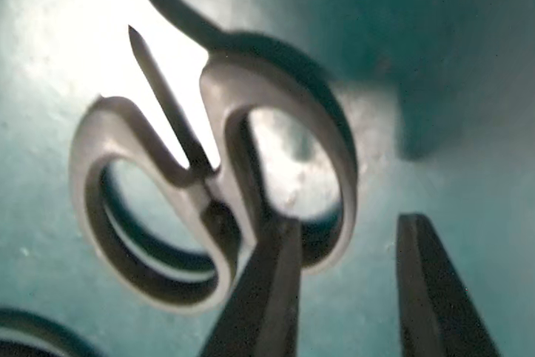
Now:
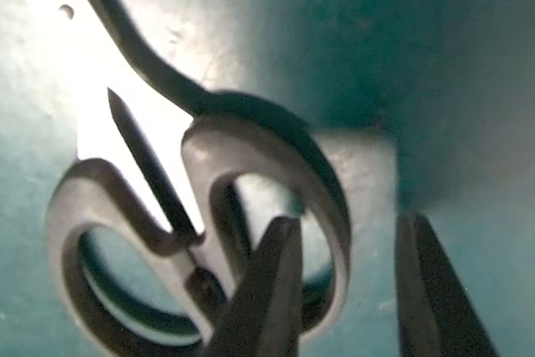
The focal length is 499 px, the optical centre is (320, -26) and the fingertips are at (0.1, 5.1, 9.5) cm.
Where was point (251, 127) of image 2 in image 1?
[264, 64]
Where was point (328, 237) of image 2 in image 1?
[338, 175]
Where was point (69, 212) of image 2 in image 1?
[92, 143]
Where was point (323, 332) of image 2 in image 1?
[330, 269]
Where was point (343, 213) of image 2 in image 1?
[351, 153]
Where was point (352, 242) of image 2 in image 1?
[359, 182]
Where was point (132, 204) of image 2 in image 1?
[152, 138]
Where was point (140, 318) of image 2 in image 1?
[156, 254]
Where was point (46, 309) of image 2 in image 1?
[68, 246]
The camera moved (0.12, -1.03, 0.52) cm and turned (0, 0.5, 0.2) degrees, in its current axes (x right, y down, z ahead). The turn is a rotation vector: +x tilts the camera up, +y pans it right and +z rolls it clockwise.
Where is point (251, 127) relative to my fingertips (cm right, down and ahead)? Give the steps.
Same point in image 1: (264, 64)
Lens distortion: small
Corrected for the turn = (264, 64) rotated by (0, -0.5, -0.2) degrees = (260, 64)
Shift in y = 64 - 127 = -63 px
Pixels from centre = 64 - (-26) = 90 px
Depth = (focal length * move down - pixels from centre * move ahead) / shift = (499 * (-1.03) - 90 * 0.52) / (-63) = (-513.97 - 46.8) / (-63) = -560.77 / (-63) = 8.9 cm
Right of the camera: about -1.2 cm
Down from the camera: about 2.5 cm
Offset = (right, down, depth) - fingertips = (-1.2, 2.5, 8.9) - (0.1, 5.1, 9.5) = (-1.3, -2.6, -0.6) cm
Between the fingers? no
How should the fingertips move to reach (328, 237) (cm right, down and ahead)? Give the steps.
Same point in image 1: (338, 175)
Lens distortion: small
Corrected for the turn = (338, 175) rotated by (0, -0.5, -0.2) degrees = (334, 175)
Shift in y = 175 - 237 = -62 px
Pixels from centre = 175 - (-26) = 201 px
Depth = (focal length * move down - pixels from centre * move ahead) / shift = (499 * (-1.03) - 201 * 0.52) / (-62) = (-513.97 - 104.52) / (-62) = -618.49 / (-62) = 10.0 cm
Right of the camera: about 0.2 cm
Down from the camera: about 4.9 cm
Offset = (right, down, depth) - fingertips = (0.2, 4.9, 10.0) - (0.1, 5.1, 9.5) = (0.1, -0.2, 0.5) cm
Between the fingers? yes
